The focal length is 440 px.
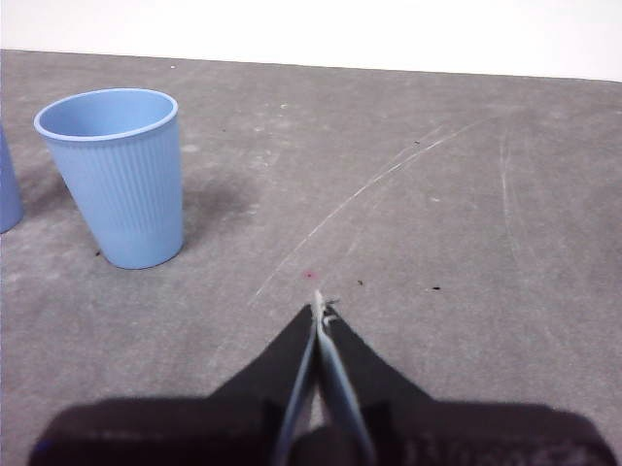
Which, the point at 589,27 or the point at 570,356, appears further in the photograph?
the point at 589,27

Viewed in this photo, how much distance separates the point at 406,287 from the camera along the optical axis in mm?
301

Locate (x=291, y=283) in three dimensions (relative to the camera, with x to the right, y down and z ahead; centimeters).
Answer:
(-1.9, 3.6, 30.2)

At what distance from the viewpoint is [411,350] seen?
0.847 ft

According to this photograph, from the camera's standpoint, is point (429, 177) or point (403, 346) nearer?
point (403, 346)

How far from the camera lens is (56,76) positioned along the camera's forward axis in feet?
2.100

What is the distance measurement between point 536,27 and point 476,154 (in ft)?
1.049

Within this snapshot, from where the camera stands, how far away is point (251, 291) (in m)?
0.295

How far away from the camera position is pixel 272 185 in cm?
40.7

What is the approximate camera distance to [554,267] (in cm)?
32.0

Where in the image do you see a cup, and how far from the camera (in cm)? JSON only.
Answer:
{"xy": [118, 175], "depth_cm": 26.2}

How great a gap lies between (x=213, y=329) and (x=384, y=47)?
56.8 centimetres

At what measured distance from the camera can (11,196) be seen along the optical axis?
337 mm

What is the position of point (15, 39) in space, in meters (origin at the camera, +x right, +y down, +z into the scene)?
(-0.516, -0.328, 0.742)

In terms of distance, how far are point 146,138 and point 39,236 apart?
15.2 centimetres

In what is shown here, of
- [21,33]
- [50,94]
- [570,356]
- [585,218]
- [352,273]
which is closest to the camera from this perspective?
[570,356]

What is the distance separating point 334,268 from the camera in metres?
0.316

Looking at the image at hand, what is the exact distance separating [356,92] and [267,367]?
57.3 cm
